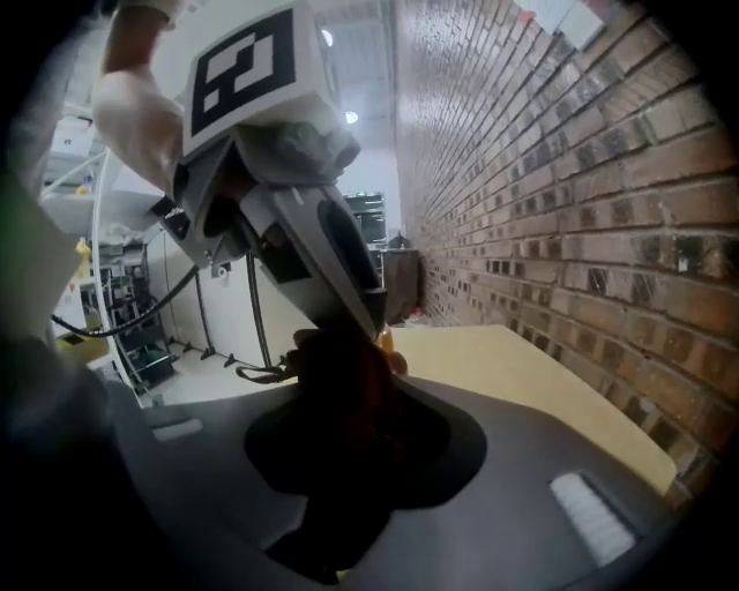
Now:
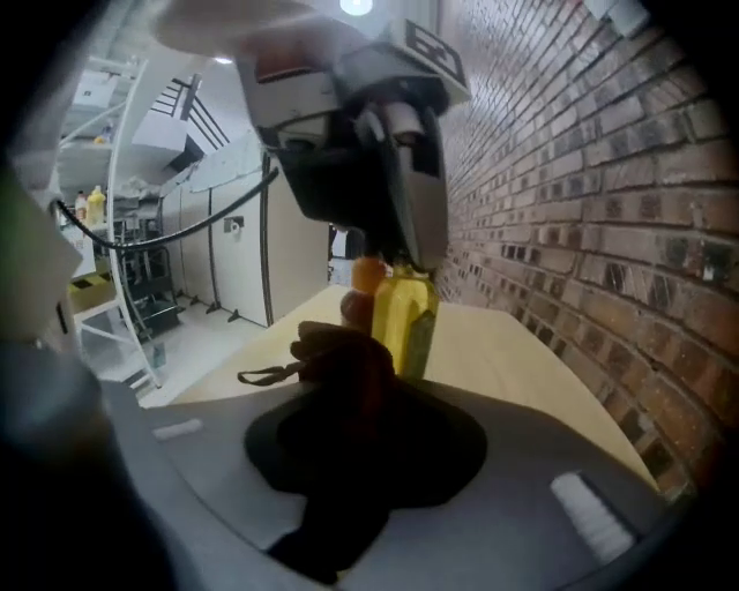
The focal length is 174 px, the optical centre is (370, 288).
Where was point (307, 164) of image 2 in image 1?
moved
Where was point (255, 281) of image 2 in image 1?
[248, 324]
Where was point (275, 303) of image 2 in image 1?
[270, 346]
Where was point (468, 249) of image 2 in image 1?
[453, 267]
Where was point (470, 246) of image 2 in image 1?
[455, 263]
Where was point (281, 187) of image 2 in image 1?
hidden
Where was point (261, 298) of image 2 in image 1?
[256, 340]
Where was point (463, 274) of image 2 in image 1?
[453, 290]
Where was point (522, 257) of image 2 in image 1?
[507, 272]
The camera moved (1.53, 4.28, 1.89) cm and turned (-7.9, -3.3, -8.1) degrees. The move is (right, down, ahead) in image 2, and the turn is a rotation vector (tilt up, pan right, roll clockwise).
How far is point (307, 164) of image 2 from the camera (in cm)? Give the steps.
In image 1: it moved, so can't triangulate
Estimated depth ~ 10.0 cm
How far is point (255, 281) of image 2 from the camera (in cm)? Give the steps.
In image 1: (248, 324)
Lens distortion: too large to triangulate
Estimated depth ~ 142.5 cm
